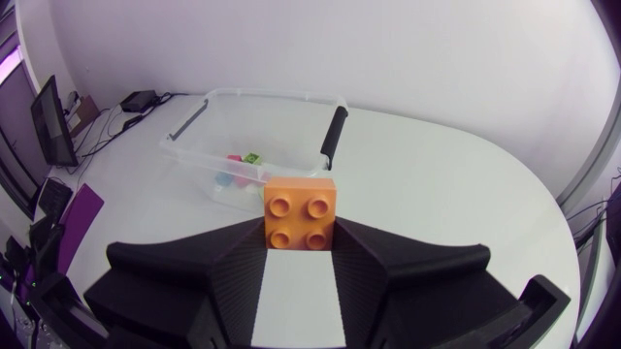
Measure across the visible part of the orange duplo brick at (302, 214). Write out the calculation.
Physical size ≈ 3.1 cm
Edges: (264, 213), (335, 215)
Size in the image = √((335 - 264)² + (215 - 213)²) = 71 px
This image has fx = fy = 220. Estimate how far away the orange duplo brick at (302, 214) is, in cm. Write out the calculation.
Distance from the camera = focal length · physical size / size in the image = 220 · 3.1 / 71 = 9.6 cm
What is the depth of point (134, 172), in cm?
53.9
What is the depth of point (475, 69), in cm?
39.5
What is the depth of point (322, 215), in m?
0.091
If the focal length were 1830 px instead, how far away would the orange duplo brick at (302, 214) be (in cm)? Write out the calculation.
Distance from the camera = focal length · physical size / size in the image = 1830 · 3.1 / 71 = 79.9 cm
